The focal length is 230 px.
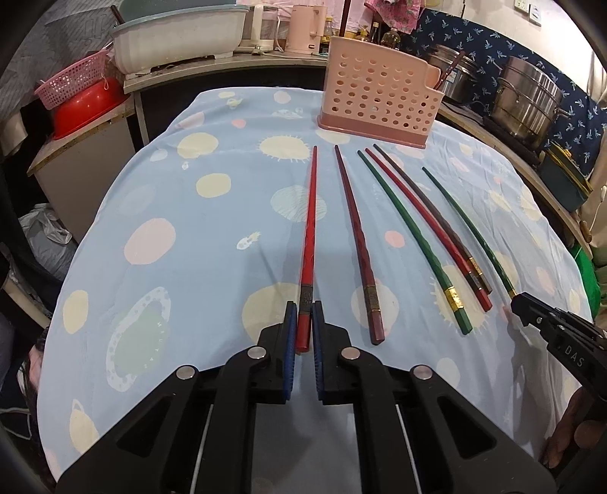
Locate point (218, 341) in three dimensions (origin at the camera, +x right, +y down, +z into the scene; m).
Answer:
(-0.048, 0.053, 0.119)

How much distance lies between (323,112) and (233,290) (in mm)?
289

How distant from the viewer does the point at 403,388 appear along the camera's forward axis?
63mm

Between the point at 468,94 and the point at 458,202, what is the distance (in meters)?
0.970

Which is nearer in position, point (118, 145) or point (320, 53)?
point (118, 145)

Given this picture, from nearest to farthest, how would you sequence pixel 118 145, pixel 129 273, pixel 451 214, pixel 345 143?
pixel 129 273, pixel 451 214, pixel 345 143, pixel 118 145

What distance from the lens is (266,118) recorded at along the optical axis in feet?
1.008

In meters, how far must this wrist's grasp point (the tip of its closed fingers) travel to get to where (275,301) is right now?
0.020

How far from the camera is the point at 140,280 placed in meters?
0.131

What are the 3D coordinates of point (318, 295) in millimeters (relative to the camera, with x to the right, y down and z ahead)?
(9, 31, 148)

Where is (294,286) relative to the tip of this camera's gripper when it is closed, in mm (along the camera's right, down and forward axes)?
(-6, -9, 20)

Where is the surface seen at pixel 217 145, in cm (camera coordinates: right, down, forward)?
(-10.4, -12.2, 24.9)

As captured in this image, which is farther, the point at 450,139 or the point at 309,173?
the point at 450,139

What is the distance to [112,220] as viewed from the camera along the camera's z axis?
0.161 m

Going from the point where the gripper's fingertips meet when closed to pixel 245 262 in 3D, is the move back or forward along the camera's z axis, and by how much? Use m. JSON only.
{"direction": "forward", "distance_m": 0.025}

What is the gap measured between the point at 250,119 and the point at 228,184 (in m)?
0.158

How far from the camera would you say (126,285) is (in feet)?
0.412

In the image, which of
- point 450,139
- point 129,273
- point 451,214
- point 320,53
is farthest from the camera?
point 320,53

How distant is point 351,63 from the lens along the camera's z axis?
23.8 centimetres

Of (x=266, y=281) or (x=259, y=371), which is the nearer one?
(x=259, y=371)

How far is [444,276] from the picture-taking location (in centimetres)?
16.5

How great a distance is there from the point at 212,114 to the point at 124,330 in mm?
319

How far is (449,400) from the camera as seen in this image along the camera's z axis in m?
0.049

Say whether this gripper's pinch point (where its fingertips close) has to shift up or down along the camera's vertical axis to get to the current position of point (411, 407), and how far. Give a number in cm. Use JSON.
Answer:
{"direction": "down", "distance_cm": 1.7}

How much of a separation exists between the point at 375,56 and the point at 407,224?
0.233m

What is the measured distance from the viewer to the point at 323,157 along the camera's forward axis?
0.846ft

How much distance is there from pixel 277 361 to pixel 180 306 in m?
0.083
